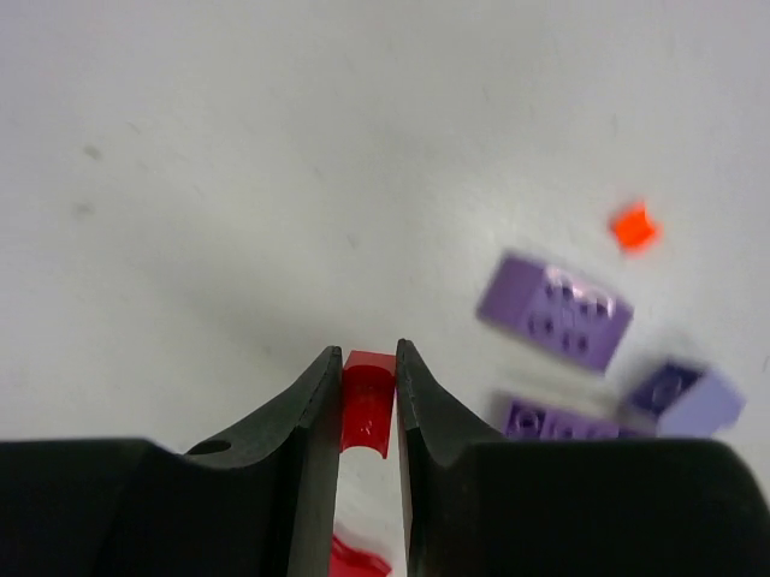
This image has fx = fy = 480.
Operator: Cropping in from just one edge, from which edge, bottom or top, would the small purple brick at 533,421 survive longer than the larger purple brick at 573,317?
Robot: Top.
Operator: With pixel rows counted downward from the top edge, which has the larger row number, the small purple brick at 533,421 or the larger purple brick at 573,317?
Robot: The small purple brick.
